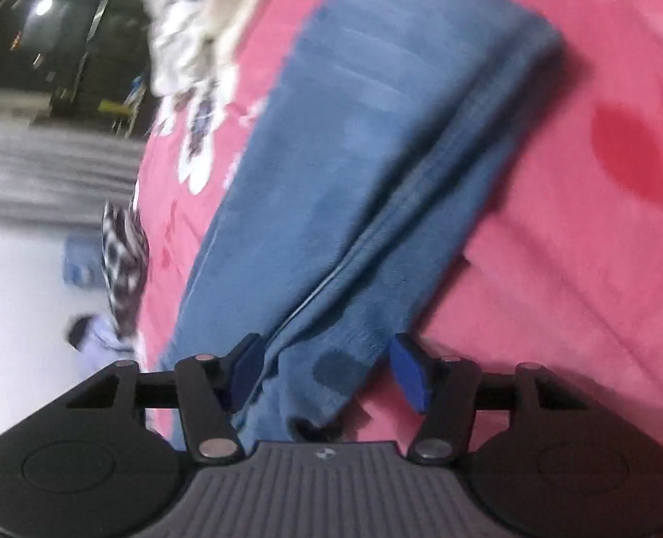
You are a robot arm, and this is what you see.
closer: the surface at 473,124 or the surface at 121,34 - the surface at 473,124
the surface at 593,53 camera depth - 0.104 m
the surface at 461,261 → the surface at 121,34 length - 3.450 m
the surface at 404,77 depth (from camera) - 0.147 m
the surface at 461,261 z-depth - 0.158 m
camera proximity the surface at 277,95 vs the surface at 532,196 - the surface at 532,196
